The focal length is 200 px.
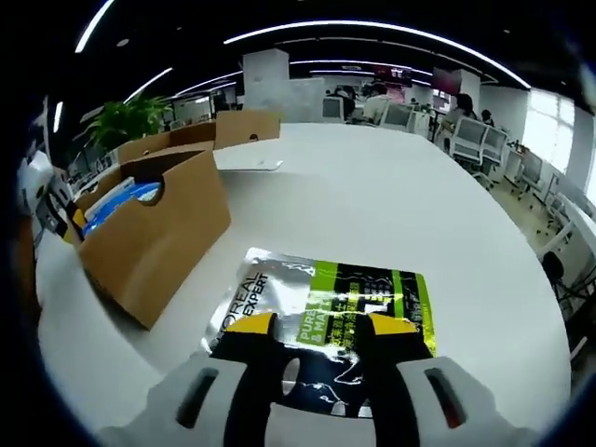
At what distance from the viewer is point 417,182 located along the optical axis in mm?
305

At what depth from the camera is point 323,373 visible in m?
0.093

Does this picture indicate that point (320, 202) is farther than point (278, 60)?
No

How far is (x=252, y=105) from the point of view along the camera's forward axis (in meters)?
0.889

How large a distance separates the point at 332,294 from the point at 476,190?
38.5 centimetres

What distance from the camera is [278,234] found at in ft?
0.670

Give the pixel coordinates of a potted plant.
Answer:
[126,116]

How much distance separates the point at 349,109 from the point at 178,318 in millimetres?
2754

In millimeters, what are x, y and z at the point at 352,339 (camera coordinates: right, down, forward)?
(27, 73, 111)

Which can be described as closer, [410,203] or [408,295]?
[408,295]

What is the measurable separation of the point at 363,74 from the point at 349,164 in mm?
5371

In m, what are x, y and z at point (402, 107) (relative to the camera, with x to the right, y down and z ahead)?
(1.096, -1.437, 1.848)

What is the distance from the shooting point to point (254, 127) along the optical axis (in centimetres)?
21.8

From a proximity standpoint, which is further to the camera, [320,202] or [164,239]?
[320,202]

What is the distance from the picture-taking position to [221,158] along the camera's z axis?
43.8 centimetres

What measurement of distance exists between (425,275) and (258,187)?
255mm

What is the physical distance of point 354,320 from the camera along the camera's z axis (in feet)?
0.398

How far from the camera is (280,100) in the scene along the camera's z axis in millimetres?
855
